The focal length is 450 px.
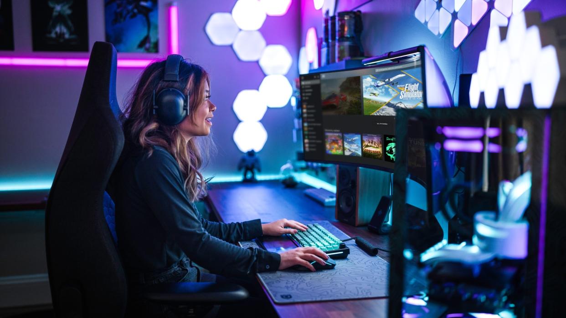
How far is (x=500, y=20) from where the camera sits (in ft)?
3.73

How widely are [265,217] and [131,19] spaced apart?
5.32 ft

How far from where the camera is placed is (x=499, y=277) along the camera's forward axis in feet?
2.04

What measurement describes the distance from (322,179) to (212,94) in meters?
0.88

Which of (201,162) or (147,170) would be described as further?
(201,162)

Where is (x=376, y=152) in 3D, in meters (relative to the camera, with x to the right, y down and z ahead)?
(0.32, -0.02, 1.54)

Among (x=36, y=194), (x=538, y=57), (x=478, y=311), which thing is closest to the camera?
(x=478, y=311)

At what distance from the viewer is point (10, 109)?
2.61 metres

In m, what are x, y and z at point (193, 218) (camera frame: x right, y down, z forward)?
(-0.23, 0.15, 1.15)

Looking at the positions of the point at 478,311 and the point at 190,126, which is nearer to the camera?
the point at 478,311

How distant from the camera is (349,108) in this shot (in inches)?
65.8

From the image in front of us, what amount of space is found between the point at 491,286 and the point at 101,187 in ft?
2.68

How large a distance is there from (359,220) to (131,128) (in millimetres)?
812

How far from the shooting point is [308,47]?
2711 mm

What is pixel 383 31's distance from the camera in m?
1.81

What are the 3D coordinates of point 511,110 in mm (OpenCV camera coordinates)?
(296, -62, 587)

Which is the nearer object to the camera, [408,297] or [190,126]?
[408,297]

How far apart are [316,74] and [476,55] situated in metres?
0.69

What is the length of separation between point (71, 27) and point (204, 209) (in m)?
1.31

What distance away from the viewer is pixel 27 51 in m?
2.58

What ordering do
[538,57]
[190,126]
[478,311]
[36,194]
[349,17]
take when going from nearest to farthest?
[478,311] < [538,57] < [190,126] < [349,17] < [36,194]

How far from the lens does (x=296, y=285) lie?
1.01 m

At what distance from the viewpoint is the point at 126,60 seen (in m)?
2.68
